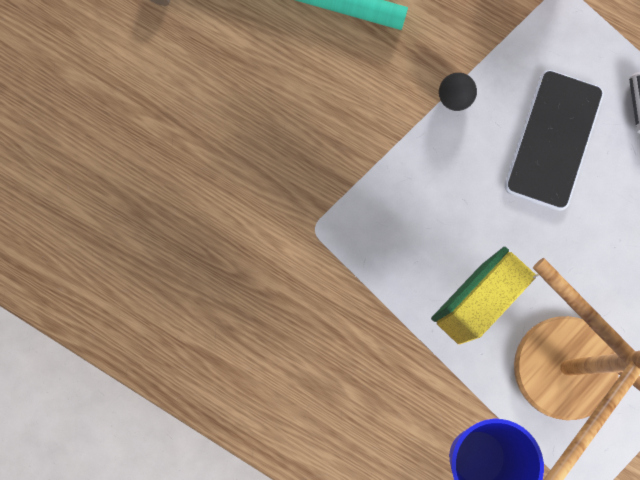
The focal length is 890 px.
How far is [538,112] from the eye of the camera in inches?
36.96

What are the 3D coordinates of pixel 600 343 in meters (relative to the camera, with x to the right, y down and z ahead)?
(0.281, 0.104, 0.892)

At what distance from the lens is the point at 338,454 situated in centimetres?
88.9

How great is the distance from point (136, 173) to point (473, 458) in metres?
0.457

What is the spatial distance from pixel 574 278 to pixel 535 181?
10.8cm

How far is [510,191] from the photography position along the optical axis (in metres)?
0.925

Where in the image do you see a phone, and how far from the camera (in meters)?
[554, 140], 0.934 meters

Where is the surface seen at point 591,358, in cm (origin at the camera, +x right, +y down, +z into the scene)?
(24.2, 10.6, 79.4)

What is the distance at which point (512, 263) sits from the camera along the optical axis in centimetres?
73.5

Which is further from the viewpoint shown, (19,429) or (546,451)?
(19,429)

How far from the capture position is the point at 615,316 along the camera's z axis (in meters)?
0.911

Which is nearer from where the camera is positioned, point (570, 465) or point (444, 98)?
point (570, 465)

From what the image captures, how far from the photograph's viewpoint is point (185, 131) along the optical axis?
946mm

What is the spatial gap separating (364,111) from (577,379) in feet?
1.153

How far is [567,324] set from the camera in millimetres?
896

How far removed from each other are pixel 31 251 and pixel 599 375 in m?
0.592

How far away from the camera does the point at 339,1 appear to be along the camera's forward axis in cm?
94.4

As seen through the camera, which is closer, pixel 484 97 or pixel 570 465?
pixel 570 465

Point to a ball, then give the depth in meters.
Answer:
(457, 91), 0.911 meters
